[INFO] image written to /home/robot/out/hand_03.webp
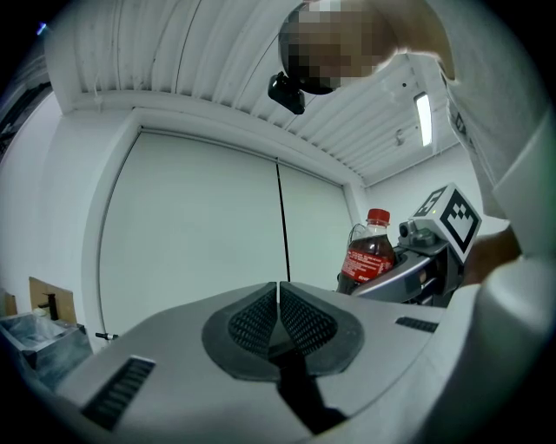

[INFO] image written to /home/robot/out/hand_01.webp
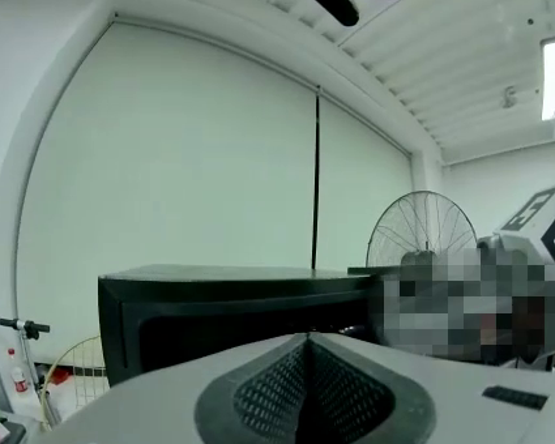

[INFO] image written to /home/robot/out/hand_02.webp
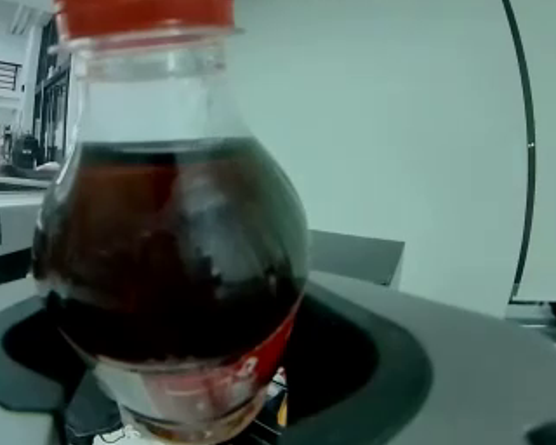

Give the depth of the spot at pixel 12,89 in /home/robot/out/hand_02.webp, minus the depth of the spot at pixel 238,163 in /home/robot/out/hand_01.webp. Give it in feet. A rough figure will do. 8ft
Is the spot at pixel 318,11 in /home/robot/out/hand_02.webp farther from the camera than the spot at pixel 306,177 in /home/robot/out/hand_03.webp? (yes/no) No
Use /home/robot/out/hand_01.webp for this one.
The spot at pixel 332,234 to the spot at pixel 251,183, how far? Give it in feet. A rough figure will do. 2ft
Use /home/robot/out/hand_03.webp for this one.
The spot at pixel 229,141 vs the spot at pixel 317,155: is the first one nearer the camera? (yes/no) Yes
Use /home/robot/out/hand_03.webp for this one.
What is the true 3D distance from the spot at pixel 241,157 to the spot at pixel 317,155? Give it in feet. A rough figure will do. 4ft
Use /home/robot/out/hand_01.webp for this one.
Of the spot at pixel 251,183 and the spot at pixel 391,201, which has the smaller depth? The spot at pixel 251,183
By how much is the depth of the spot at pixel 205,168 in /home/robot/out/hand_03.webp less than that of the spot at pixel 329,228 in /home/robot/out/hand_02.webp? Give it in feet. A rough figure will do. 1ft
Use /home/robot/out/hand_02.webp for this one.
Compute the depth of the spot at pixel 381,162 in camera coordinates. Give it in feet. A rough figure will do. 4ft
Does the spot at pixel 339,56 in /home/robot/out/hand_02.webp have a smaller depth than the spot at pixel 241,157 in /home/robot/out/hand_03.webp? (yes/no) Yes
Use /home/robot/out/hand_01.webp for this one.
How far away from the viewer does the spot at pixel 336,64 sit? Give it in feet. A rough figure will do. 4ft
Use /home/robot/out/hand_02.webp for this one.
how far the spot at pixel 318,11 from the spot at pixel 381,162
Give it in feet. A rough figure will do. 3ft
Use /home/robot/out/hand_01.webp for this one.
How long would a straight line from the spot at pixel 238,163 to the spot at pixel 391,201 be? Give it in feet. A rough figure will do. 5ft
